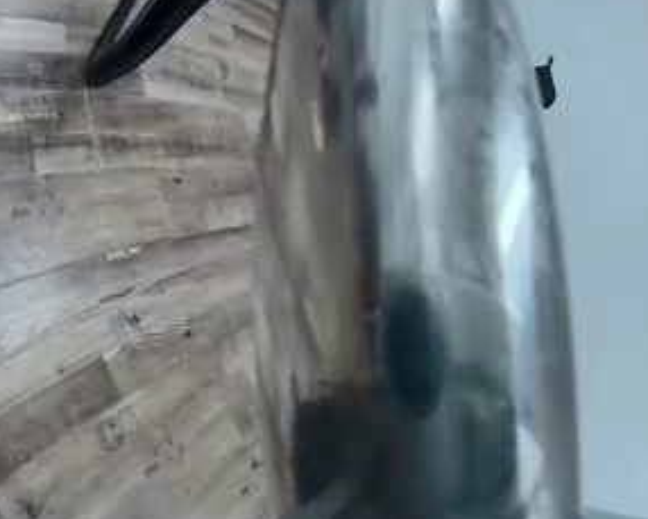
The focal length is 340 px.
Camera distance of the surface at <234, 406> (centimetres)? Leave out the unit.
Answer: 93.8
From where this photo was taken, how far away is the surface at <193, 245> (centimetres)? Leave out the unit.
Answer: 98.5
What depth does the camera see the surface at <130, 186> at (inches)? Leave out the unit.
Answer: 33.9
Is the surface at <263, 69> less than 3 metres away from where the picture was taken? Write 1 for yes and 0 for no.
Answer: 1
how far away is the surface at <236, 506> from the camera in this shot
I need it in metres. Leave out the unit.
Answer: 0.812
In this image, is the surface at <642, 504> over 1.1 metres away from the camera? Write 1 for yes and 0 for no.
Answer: 1
